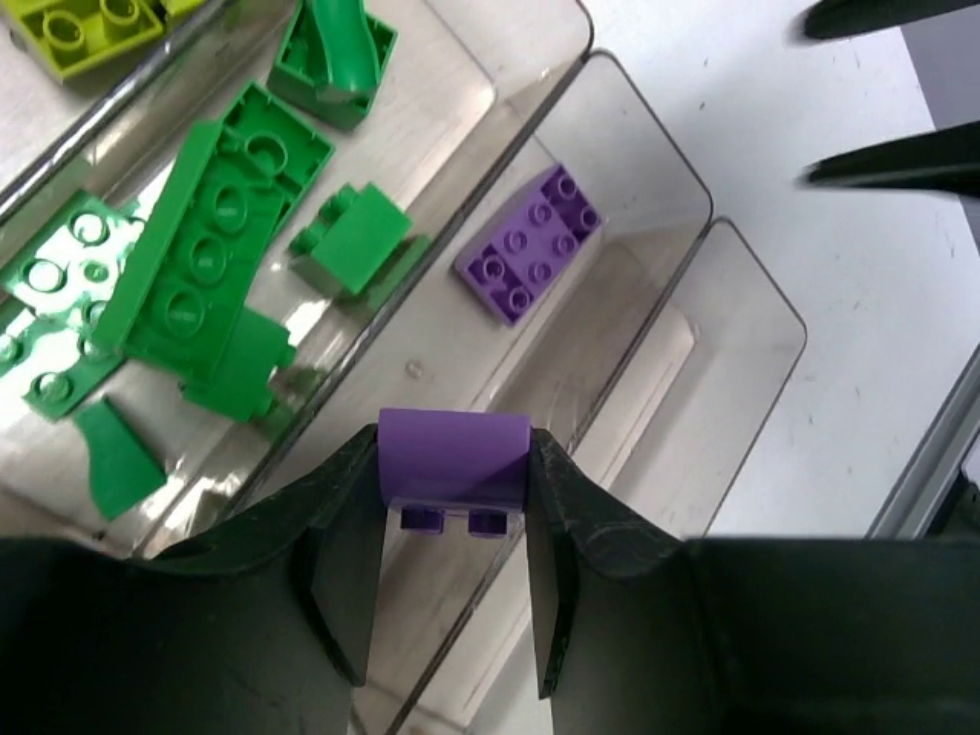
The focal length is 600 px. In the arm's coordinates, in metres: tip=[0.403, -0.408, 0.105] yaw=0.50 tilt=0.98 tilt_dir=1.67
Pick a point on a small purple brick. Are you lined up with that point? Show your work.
Small purple brick: pixel (455, 447)
Going straight down, the gripper lands at: (456, 440)
Error right in the picture ≈ -0.010 m
Error up in the picture ≈ 0.001 m
Picture right, in the arm's axes = (cos(yaw), sin(yaw)) = (cos(0.50), sin(0.50)) = (0.878, 0.479)
Picture up, in the arm's axes = (-sin(yaw), cos(yaw)) = (-0.479, 0.878)
Move = error right * picture right + error up * picture up = -0.010 * (0.878, 0.479) + 0.001 * (-0.479, 0.878) = (-0.009, -0.004) m
Goal = tip + move = (0.403, -0.408) + (-0.009, -0.004) = (0.394, -0.412) m
Length of the move = sqrt((-0.009)^2 + (-0.004)^2) = 0.010 m
Lined up (within 0.02 m)? 0.010 < 0.02, so yes
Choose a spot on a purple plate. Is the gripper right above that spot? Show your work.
Purple plate: pixel (535, 247)
Going straight down, the gripper lands at: (456, 440)
Error right in the picture ≈ 0.068 m
Error up in the picture ≈ 0.066 m
Picture right, in the arm's axes = (cos(yaw), sin(yaw)) = (cos(0.50), sin(0.50)) = (0.878, 0.479)
Picture up, in the arm's axes = (-sin(yaw), cos(yaw)) = (-0.479, 0.878)
Move = error right * picture right + error up * picture up = 0.068 * (0.878, 0.479) + 0.066 * (-0.479, 0.878) = (0.028, 0.091) m
Goal = tip + move = (0.403, -0.408) + (0.028, 0.091) = (0.431, -0.317) m
Length of the move = sqrt(0.028^2 + 0.091^2) = 0.095 m
Lined up (within 0.02 m)? 0.095 >= 0.02, so no
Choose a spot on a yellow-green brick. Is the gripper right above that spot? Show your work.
Yellow-green brick: pixel (77, 31)
Going straight down, the gripper lands at: (456, 440)
Error right in the picture ≈ -0.084 m
Error up in the picture ≈ 0.109 m
Picture right, in the arm's axes = (cos(yaw), sin(yaw)) = (cos(0.50), sin(0.50)) = (0.878, 0.479)
Picture up, in the arm's axes = (-sin(yaw), cos(yaw)) = (-0.479, 0.878)
Move = error right * picture right + error up * picture up = -0.084 * (0.878, 0.479) + 0.109 * (-0.479, 0.878) = (-0.126, 0.055) m
Goal = tip + move = (0.403, -0.408) + (-0.126, 0.055) = (0.277, -0.353) m
Length of the move = sqrt((-0.126)^2 + 0.055^2) = 0.137 m
Lined up (within 0.02 m)? 0.137 >= 0.02, so no
